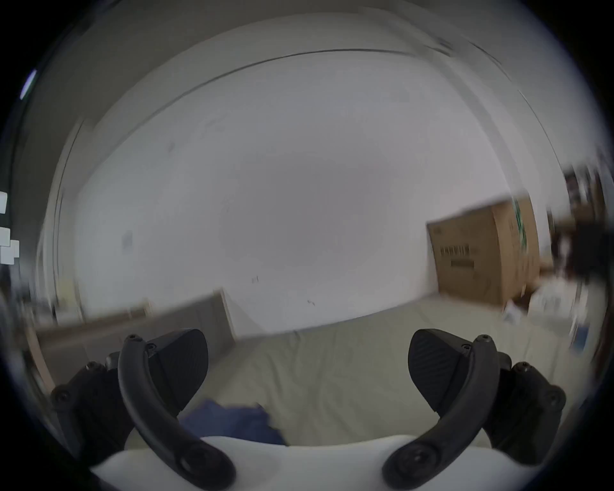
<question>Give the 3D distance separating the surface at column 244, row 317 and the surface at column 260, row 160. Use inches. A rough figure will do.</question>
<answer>44 inches.</answer>
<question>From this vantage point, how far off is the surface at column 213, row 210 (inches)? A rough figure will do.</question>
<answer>47 inches.</answer>
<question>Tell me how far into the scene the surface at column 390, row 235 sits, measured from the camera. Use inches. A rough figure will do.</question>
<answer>45 inches.</answer>
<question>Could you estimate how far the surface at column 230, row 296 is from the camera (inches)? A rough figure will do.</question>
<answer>46 inches.</answer>
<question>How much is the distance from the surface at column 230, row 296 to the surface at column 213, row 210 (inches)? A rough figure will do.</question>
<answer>25 inches.</answer>
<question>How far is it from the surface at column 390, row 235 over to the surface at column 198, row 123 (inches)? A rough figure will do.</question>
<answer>77 inches.</answer>
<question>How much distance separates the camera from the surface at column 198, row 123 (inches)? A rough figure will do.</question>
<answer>50 inches.</answer>
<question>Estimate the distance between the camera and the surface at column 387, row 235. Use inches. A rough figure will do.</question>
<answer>45 inches.</answer>
